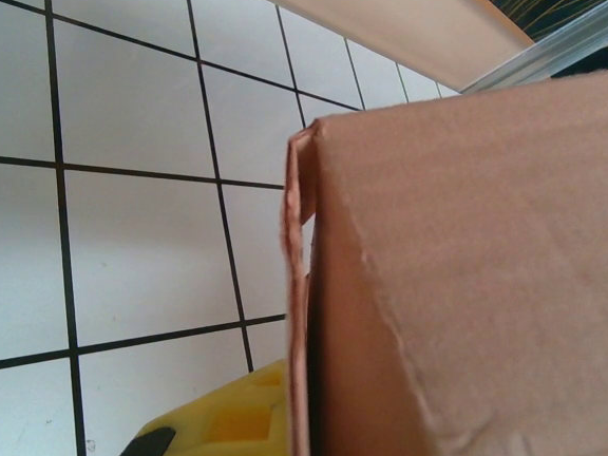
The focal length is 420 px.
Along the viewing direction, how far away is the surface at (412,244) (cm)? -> The distance between the camera and the surface at (412,244) comes out to 5.7 centimeters.
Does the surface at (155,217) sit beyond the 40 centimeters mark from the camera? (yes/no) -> No.
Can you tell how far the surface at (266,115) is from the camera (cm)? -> The camera is separated from the surface at (266,115) by 34.9 centimeters.
